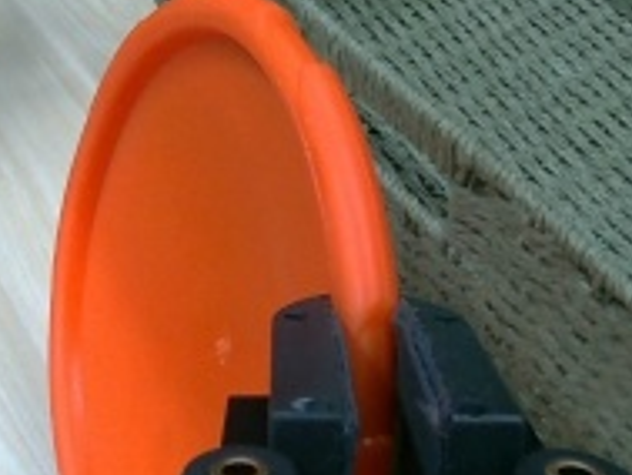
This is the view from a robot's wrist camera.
The nearer to the camera, of point (526,326) and point (580,58), is point (526,326).
The nearer to the camera, of point (610,429) and point (71,58), is point (610,429).
The nearer to the camera, of point (409,105) and point (516,95), is point (409,105).
The distance between the lens and point (466,148) is 22 centimeters.
Point (466,148) and point (526,326) sit about 6 centimeters from each other.
